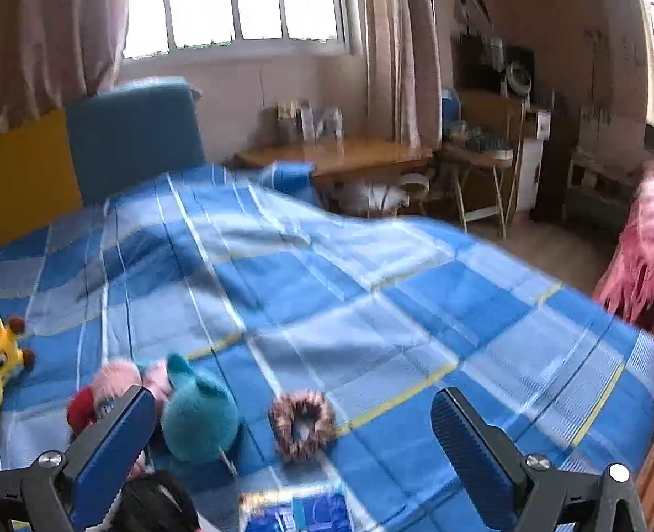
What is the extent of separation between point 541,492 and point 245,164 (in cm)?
117.2

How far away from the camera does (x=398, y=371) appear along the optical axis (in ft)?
1.030

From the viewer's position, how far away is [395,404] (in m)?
0.280

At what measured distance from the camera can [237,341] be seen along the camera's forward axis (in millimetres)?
354

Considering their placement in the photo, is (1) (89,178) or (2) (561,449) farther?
(1) (89,178)

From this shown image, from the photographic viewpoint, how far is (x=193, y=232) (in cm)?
51.0

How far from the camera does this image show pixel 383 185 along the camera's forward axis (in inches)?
42.64

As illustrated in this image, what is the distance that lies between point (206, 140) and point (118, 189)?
1.590 feet

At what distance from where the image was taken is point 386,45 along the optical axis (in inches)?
48.41

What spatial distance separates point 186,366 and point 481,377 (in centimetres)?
27.6

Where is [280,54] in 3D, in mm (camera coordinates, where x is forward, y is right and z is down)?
(1203, -168, -883)

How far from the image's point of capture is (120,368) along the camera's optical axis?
0.824ft

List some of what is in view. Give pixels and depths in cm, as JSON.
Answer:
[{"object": "wooden desk", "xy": [338, 157], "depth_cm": 103.9}, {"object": "blue tissue pack", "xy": [297, 521], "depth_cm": 16.6}, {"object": "teal plush", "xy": [198, 419], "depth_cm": 20.6}, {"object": "brown scrunchie", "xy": [302, 425], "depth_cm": 26.5}]

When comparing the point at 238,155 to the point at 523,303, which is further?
the point at 238,155

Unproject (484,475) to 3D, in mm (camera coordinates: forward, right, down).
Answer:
(69, 43, 53)

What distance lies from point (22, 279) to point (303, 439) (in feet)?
2.097

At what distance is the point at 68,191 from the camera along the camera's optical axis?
685mm
